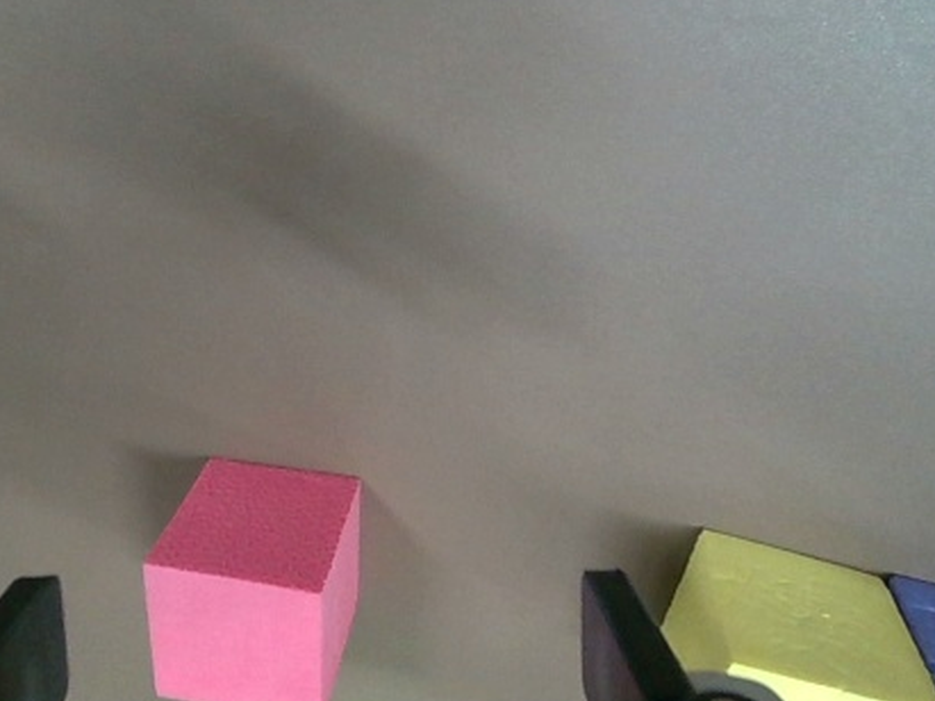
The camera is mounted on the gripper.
Q: The pink cube at column 253, row 563 would vanish from the frame earliest under a pan in which direction, left or right?
A: Right.
Q: If the arm jogs its gripper a bit to the right in the camera image, does that move it away from or toward the yellow foam cube at column 811, row 627?
A: Toward.
Q: If the image is given a quarter turn clockwise, would the pink cube at column 253, row 563 end up below or above the yellow foam cube at column 811, row 627?
A: Above.
